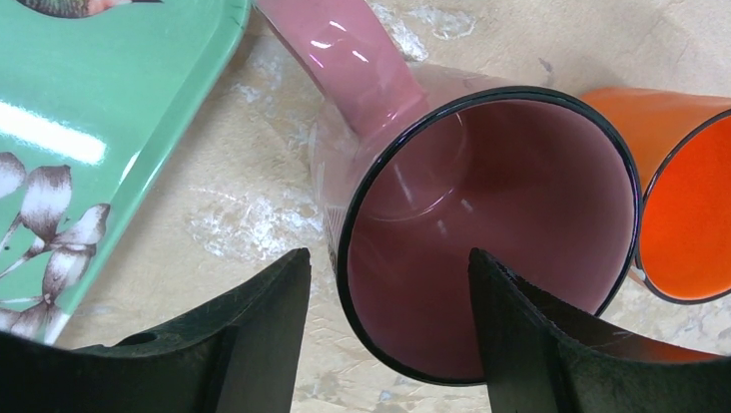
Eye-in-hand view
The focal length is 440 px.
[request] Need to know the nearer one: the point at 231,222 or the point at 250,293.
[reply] Should be the point at 250,293.
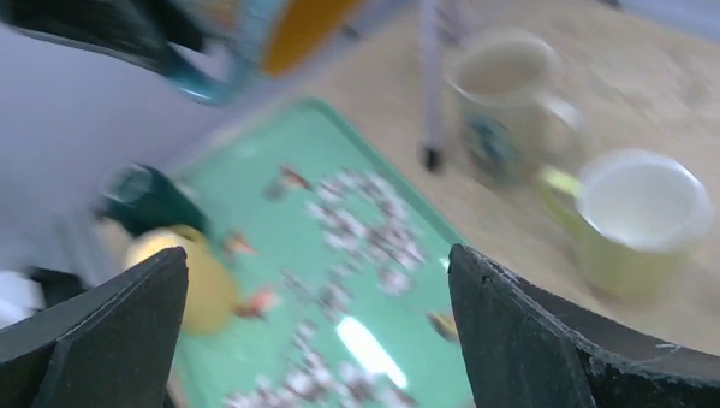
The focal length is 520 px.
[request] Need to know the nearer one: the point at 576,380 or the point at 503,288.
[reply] Should be the point at 576,380.
